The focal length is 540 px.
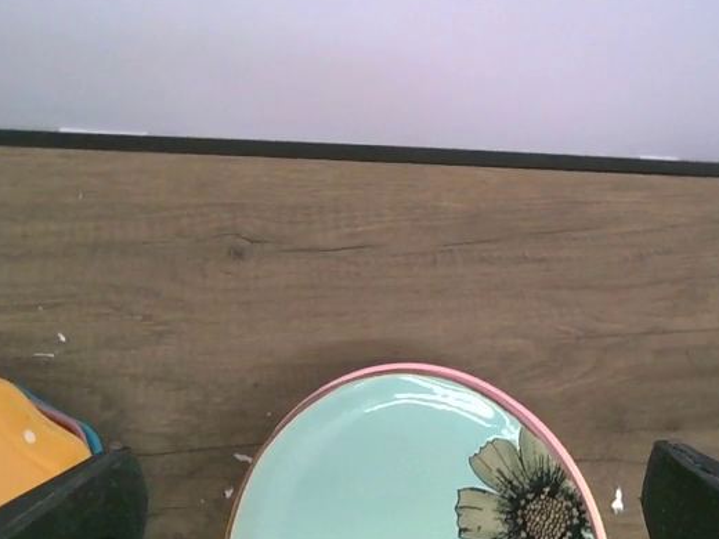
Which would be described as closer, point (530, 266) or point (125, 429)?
point (125, 429)

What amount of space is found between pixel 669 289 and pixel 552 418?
17.6 cm

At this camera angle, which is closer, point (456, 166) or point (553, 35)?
point (553, 35)

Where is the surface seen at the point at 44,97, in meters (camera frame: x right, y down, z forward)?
(-0.232, -0.127, 0.414)

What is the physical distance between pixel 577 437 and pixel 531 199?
210mm

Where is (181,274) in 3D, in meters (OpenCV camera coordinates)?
(-0.119, 0.003, 0.371)

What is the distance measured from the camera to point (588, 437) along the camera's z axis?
0.353m

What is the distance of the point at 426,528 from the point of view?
28.4 cm

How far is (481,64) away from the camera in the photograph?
435mm

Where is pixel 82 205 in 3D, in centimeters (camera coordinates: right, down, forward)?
(-19.3, -4.5, 38.8)

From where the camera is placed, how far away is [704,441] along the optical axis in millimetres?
365

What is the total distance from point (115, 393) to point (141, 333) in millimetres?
40

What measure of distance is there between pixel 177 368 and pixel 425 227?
0.691 ft

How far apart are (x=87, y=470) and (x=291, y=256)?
1.026 ft

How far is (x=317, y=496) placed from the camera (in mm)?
278

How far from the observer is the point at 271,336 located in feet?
1.165

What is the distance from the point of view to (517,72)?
446 mm

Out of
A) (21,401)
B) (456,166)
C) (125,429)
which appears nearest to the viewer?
(21,401)

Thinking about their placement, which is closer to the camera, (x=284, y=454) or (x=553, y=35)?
(x=284, y=454)

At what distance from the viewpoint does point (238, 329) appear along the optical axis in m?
0.354

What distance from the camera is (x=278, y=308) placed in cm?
36.7

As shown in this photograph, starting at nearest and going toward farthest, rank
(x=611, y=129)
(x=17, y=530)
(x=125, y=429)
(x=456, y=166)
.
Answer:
(x=17, y=530)
(x=125, y=429)
(x=456, y=166)
(x=611, y=129)

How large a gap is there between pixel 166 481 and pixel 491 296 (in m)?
0.249
